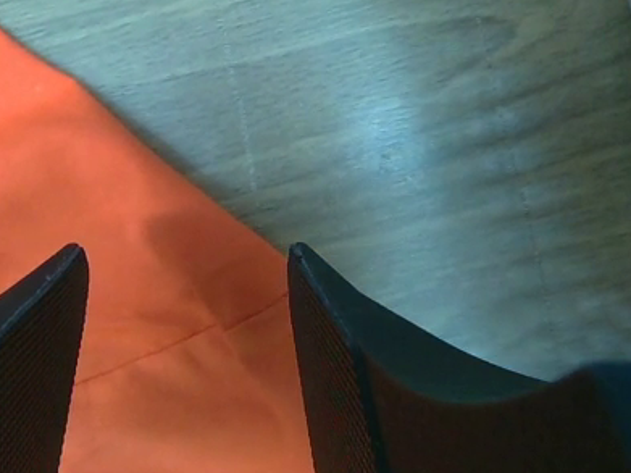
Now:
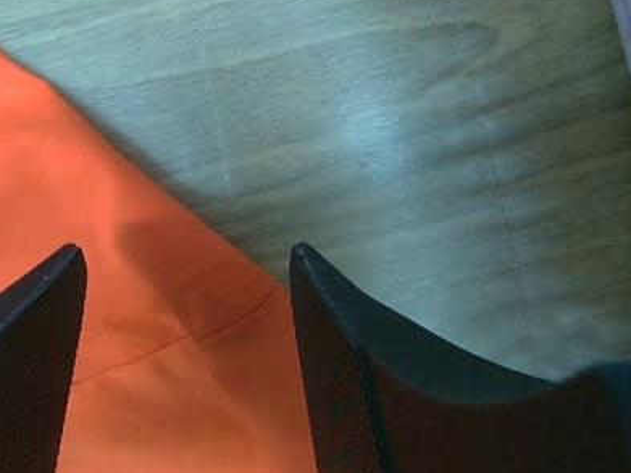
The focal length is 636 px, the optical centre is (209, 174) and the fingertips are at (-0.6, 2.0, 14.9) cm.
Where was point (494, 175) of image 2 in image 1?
[513, 165]
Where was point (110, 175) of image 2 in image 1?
[138, 169]
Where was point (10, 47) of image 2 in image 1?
[39, 46]
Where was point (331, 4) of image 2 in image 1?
[352, 0]
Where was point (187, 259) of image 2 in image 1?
[215, 249]
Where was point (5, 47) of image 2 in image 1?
[34, 46]
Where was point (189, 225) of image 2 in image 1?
[216, 216]
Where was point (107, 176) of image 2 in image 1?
[135, 170]
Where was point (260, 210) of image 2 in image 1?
[285, 202]
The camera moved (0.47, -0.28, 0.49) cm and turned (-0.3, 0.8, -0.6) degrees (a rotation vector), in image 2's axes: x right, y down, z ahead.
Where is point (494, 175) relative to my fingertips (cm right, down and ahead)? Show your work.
In image 1: (513, 165)
Lens distortion: small
Corrected for the turn = (513, 165) rotated by (0.3, -0.8, 0.6) degrees = (502, 165)
Disparity in y = 165 − 175 = -10 px
Pixels from centre = 165 − 174 = -9 px
Depth = (focal length × move down − pixels from centre × move ahead) ÷ disparity = (636 × (-0.28) − (-9) × 0.49) ÷ (-10) = (-178.08 − (-4.41)) ÷ (-10) = -173.67 ÷ (-10) = 17.4 cm
Right of the camera = (x − centre x) × depth ÷ focal length = (494 − 209) × 17.4 ÷ 636 = 7.8 cm
Down from the camera = (y − centre y) × depth ÷ focal length = (175 − 174) × 17.4 ÷ 636 = 0.0 cm
Offset = (right, down, depth) − fingertips = (7.8, 0.0, 17.4) − (-0.6, 2.0, 14.9) = (8.4, -2.0, 2.5) cm
Between the fingers? no
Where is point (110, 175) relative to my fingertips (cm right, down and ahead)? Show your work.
In image 1: (138, 169)
Lens distortion: small
Corrected for the turn = (138, 169) rotated by (0.3, -0.8, 0.6) degrees = (129, 165)
Disparity in x = 129 − 110 = 19 px
Pixels from centre = 129 − 209 = -80 px
Depth = (focal length × move right − pixels from centre × move ahead) ÷ disparity = (636 × 0.47 − (-80) × 0.49) ÷ 19 = (298.92 − (-39.2)) ÷ 19 = 338.12 ÷ 19 = 17.8 cm
Right of the camera = (x − centre x) × depth ÷ focal length = (110 − 209) × 17.8 ÷ 636 = -2.8 cm
Down from the camera = (y − centre y) × depth ÷ focal length = (175 − 174) × 17.8 ÷ 636 = 0.0 cm
Offset = (right, down, depth) − fingertips = (-2.8, 0.0, 17.8) − (-0.6, 2.0, 14.9) = (-2.2, -2.0, 2.9) cm
Between the fingers? no
